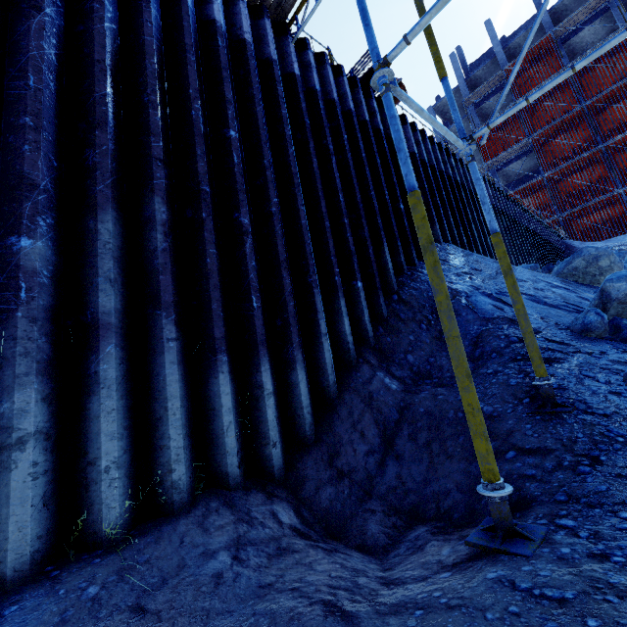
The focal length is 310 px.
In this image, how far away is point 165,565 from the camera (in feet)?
6.53

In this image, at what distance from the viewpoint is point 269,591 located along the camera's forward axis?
1692 millimetres

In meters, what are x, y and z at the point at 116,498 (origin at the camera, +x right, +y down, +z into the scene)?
(-1.51, 1.41, 2.39)

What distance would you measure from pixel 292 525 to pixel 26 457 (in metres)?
2.00

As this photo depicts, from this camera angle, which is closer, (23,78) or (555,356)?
(23,78)

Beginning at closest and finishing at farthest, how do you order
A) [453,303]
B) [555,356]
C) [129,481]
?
[129,481]
[555,356]
[453,303]

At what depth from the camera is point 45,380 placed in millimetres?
2365

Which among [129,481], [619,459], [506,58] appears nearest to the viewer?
[619,459]

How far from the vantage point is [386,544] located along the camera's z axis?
2.45m

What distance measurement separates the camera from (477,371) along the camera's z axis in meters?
3.92

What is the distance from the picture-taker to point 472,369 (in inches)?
159

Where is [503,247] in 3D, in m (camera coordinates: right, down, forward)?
(1.85, -0.65, 3.06)

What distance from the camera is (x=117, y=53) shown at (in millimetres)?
3590

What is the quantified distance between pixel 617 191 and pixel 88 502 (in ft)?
115

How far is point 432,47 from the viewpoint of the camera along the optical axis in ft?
12.0

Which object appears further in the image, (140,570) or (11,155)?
(11,155)

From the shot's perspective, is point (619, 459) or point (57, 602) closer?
point (57, 602)

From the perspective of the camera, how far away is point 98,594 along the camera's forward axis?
1.81 m

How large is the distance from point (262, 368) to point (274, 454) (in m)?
0.91

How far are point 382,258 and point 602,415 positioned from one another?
399 cm

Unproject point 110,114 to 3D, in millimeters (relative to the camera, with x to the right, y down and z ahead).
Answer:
(-2101, -2061, 3240)

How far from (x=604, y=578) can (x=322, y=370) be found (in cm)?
309

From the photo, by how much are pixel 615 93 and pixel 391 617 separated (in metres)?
37.6
